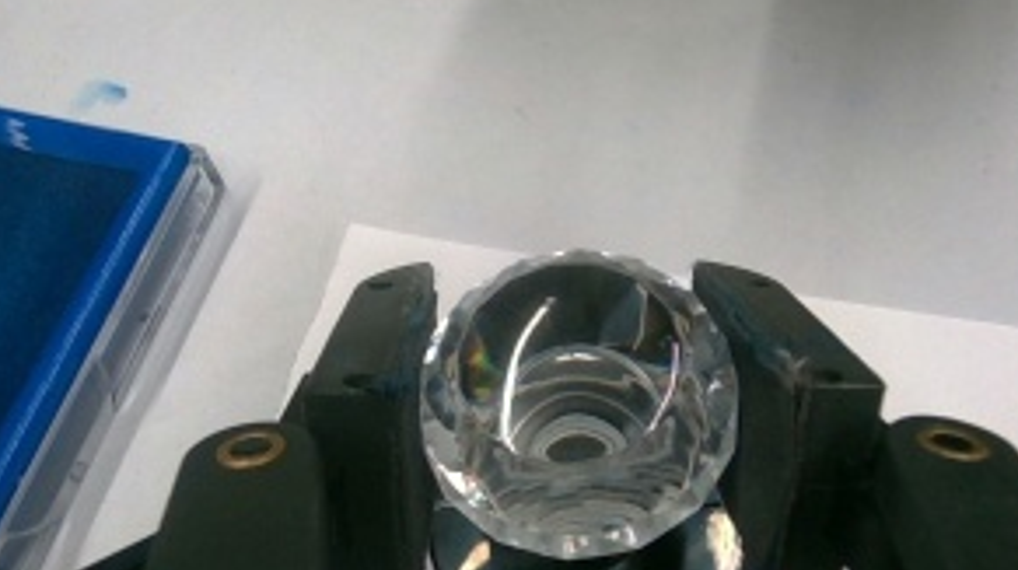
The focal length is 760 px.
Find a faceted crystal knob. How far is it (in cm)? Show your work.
Pixel: (578, 372)
Endpoints: (578, 253), (578, 557)
Apparent size = 557 - 253 = 304 px
Actual size: about 3.5 cm
Depth = focal length * actual size / apparent size = 760 * 3.5 / 304 = 8.8 cm
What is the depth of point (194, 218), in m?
0.164
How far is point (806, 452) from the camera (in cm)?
7.8
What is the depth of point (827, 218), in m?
0.164
